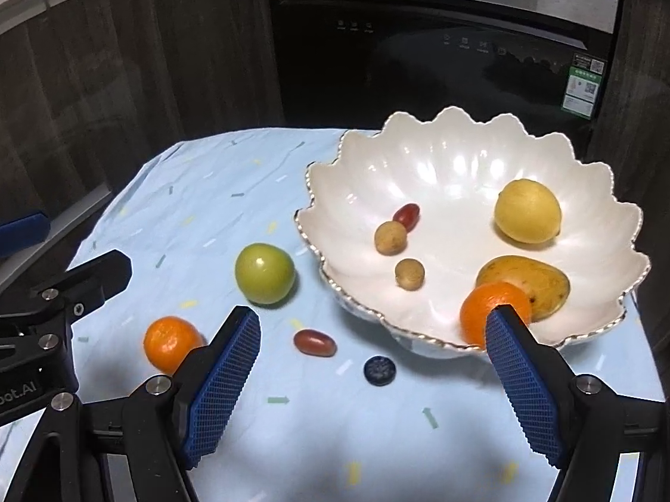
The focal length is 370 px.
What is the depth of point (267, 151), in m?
0.452
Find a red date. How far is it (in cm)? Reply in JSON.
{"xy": [315, 342], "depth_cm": 24.7}
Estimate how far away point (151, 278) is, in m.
0.296
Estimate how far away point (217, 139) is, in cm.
47.8
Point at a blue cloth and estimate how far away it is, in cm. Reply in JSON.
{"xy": [426, 456], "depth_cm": 19.1}
